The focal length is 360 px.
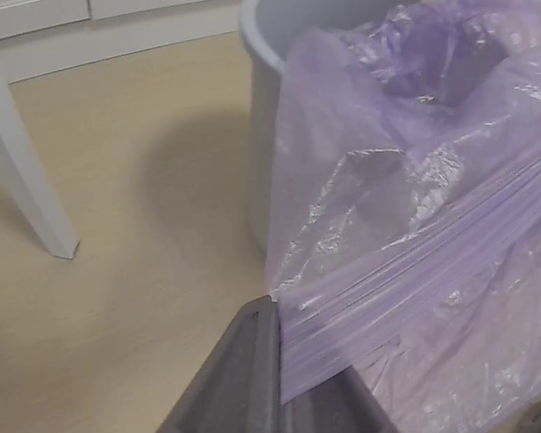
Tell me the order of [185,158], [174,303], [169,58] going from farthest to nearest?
[169,58]
[185,158]
[174,303]

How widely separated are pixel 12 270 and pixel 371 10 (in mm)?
453

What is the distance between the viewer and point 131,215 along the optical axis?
395mm

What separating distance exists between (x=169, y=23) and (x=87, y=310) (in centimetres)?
46.9

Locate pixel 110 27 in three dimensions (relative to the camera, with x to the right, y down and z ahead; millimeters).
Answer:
(-262, -290, 496)

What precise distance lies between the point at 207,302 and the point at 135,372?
0.302 ft

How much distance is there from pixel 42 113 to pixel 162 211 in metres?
0.255

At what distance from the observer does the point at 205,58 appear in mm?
577

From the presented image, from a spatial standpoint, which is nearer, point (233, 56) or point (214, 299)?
point (214, 299)

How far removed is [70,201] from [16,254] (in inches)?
3.36

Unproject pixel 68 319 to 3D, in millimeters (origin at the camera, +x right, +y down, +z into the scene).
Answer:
(-188, 105, 323)

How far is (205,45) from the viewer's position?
0.600 meters

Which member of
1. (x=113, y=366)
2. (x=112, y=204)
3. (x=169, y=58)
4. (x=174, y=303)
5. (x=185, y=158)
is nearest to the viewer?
(x=113, y=366)

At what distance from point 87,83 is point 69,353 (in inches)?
15.77

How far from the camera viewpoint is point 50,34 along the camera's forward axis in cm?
45.2

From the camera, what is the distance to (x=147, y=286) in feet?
1.167

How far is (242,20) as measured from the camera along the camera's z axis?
20.7cm

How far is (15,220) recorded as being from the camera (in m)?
0.366

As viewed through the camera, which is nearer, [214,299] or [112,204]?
[214,299]

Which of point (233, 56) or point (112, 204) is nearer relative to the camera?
point (112, 204)

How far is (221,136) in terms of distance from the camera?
48.0cm

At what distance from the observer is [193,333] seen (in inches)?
13.29

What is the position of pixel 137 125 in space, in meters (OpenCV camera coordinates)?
(-0.184, -0.120, 0.471)
